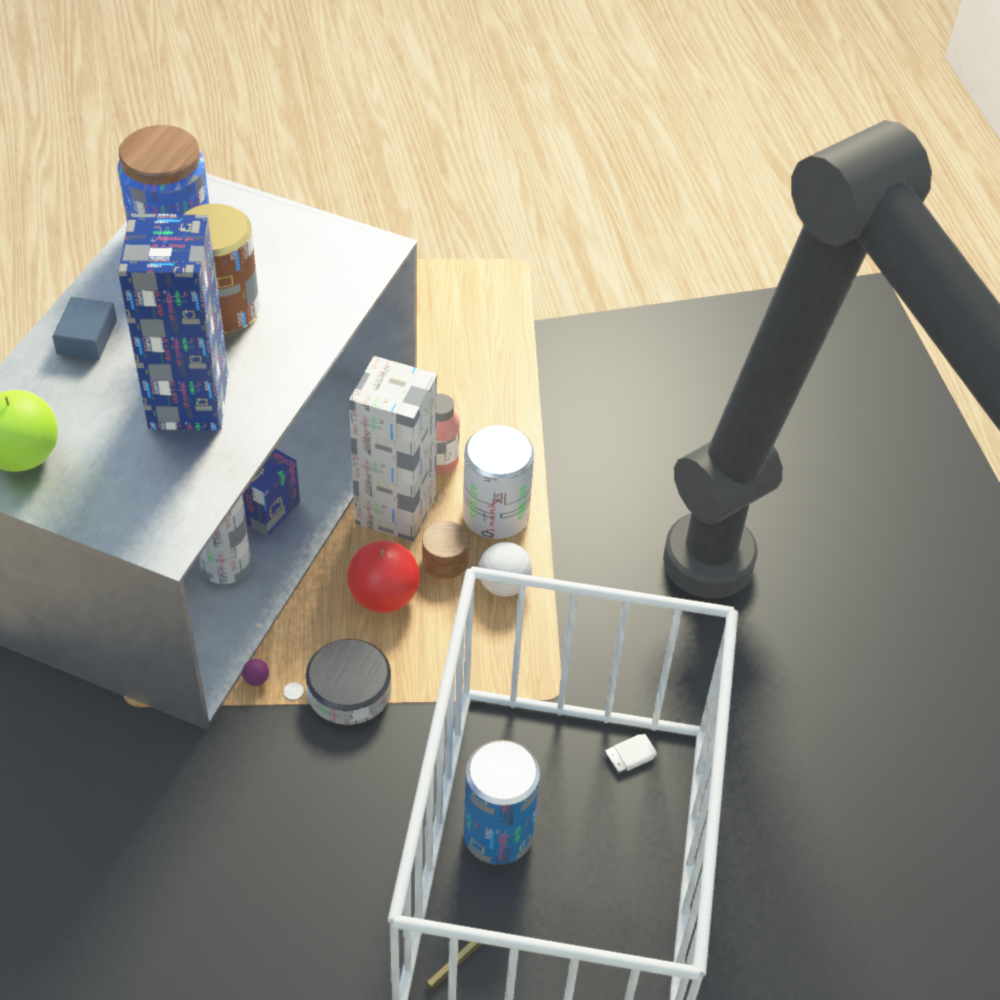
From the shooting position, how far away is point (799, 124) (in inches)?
144.57

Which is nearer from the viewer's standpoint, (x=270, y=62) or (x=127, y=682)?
(x=127, y=682)

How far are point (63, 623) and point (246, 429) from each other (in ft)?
0.859

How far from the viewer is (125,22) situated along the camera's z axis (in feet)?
12.531

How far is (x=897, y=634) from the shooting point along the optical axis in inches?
68.13

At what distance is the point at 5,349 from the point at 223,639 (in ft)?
5.429

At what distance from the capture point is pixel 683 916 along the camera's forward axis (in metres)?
1.505

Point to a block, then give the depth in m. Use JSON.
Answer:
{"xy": [84, 328], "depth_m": 1.588}

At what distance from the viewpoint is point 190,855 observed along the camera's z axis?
153.9 cm

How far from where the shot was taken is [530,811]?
1487 millimetres

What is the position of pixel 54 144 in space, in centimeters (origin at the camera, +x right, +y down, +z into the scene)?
(-95.6, -76.3, 353.1)

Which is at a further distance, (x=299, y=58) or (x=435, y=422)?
(x=299, y=58)

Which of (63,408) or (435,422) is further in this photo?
(435,422)

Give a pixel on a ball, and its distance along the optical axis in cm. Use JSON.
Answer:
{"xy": [505, 561], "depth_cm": 170.2}

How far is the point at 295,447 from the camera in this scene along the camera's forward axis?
6.085 feet

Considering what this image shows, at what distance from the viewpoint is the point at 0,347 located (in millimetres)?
3143

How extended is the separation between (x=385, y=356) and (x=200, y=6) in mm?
2308

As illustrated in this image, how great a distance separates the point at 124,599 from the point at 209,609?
8.47 inches

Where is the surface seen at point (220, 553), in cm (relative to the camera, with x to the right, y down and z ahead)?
(-28.6, 5.5, 168.4)
